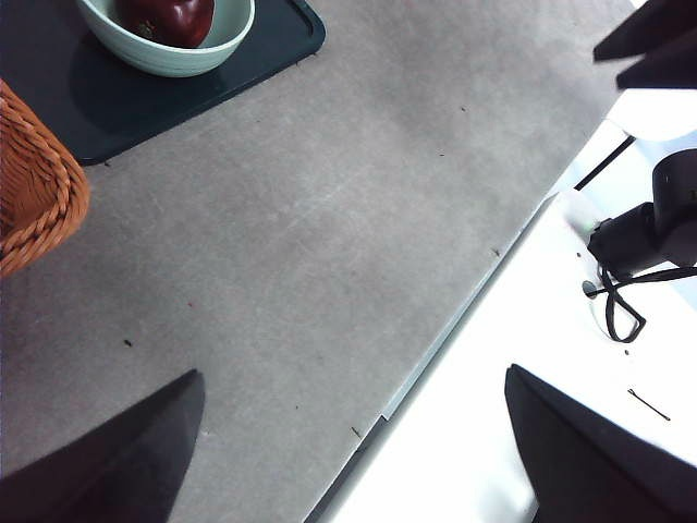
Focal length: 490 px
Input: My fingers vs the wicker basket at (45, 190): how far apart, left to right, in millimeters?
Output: Roughly 164 millimeters left for the wicker basket at (45, 190).
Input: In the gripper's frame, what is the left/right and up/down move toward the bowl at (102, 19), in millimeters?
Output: To line the gripper up with the bowl at (102, 19) in its own frame, it should move 156 millimeters left and 104 millimeters up.
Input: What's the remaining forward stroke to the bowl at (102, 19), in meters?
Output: 0.230 meters more.
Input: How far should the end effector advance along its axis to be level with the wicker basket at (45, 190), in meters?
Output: That'd be 0.152 meters.
